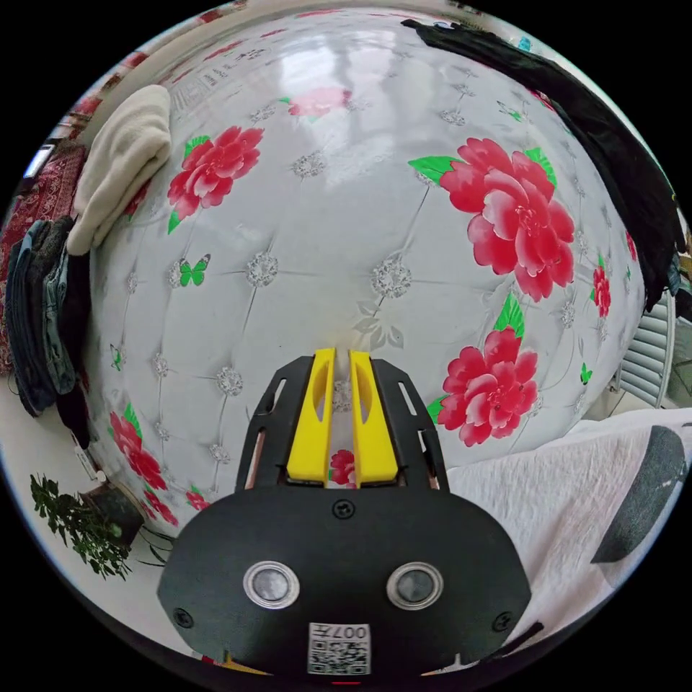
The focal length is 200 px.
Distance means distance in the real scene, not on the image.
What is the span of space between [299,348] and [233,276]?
9.5cm

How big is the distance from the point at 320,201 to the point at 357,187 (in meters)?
0.035

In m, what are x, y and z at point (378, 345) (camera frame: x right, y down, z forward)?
(0.025, -0.005, 0.170)

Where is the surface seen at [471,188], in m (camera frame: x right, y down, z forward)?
(0.118, -0.157, 0.135)

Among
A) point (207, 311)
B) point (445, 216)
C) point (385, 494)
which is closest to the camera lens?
point (385, 494)

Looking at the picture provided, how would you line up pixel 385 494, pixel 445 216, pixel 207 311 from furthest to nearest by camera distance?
1. pixel 207 311
2. pixel 445 216
3. pixel 385 494

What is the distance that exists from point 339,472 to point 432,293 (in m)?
0.202

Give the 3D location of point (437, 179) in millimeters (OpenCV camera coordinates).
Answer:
(83, -161, 137)

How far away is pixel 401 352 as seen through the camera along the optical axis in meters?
0.170

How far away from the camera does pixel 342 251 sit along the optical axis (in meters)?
0.158

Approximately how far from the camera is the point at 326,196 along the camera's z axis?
149 mm

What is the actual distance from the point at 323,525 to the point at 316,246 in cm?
18.0

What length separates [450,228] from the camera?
146mm

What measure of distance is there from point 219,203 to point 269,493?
9.90 inches

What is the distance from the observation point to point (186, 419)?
0.660 feet

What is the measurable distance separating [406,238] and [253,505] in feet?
0.629

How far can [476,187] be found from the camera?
0.134 m

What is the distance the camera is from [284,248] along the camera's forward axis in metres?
0.160

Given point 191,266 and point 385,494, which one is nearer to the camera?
point 385,494

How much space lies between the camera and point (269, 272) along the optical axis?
6.47 inches

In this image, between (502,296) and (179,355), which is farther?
(179,355)

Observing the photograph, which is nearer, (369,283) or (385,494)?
(385,494)

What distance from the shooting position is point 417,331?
6.52 inches
